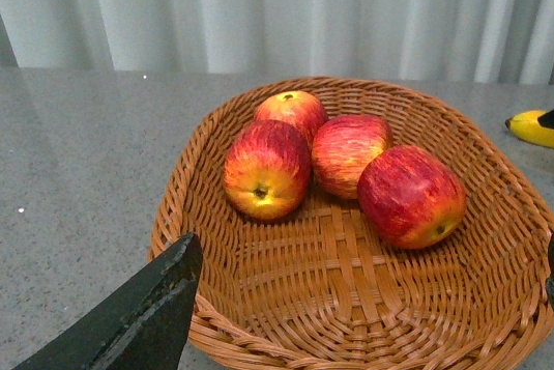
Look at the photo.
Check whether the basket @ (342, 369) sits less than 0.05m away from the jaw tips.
nope
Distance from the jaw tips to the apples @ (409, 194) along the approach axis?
approximately 0.138m
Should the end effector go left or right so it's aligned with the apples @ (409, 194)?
right
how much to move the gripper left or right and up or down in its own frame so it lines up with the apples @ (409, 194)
0.041m right / 0.086m down
